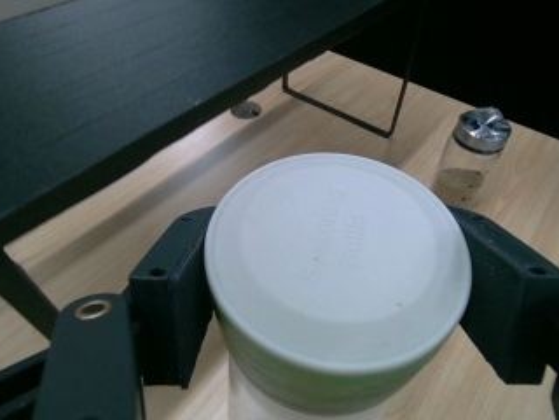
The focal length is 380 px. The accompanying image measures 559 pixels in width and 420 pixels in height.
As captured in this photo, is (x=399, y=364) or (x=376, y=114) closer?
(x=399, y=364)

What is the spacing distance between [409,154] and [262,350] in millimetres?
584

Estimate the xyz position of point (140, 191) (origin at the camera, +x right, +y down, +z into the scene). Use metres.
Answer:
(-0.198, -0.026, 0.542)

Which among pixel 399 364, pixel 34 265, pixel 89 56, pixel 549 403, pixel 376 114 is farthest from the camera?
pixel 376 114

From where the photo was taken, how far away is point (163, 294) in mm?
68

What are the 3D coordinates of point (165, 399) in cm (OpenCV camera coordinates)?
(-10.9, 18.1, 36.1)

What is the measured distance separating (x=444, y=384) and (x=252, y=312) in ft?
1.234

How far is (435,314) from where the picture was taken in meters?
0.069

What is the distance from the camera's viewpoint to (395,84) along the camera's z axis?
2.419 ft

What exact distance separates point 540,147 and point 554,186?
0.092m

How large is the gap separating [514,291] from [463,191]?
0.487 metres

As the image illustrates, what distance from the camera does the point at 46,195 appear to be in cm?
19.2

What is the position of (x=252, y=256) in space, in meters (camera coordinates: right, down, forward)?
(-0.006, 0.010, 0.078)

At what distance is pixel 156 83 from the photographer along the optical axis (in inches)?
10.12

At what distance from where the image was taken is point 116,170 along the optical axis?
8.56 inches

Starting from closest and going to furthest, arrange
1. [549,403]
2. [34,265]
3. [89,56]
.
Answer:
[89,56] < [549,403] < [34,265]

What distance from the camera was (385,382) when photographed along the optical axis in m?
0.070

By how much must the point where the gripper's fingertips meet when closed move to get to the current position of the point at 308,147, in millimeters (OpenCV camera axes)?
(34, -106, 499)

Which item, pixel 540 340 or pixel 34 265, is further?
pixel 34 265

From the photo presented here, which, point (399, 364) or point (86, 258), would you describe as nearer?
point (399, 364)

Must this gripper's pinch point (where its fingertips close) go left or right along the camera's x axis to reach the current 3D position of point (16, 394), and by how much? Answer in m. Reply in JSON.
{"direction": "left", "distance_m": 0.054}

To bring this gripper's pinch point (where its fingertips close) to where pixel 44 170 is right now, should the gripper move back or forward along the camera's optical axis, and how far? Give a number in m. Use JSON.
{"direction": "forward", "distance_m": 0.089}

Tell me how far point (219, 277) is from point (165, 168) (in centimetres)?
52.9

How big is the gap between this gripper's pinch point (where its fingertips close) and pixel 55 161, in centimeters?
16.7

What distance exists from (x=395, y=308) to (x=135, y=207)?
1.649 ft

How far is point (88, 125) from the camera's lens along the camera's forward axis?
0.226 metres

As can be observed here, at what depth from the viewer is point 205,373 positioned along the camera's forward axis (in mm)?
378
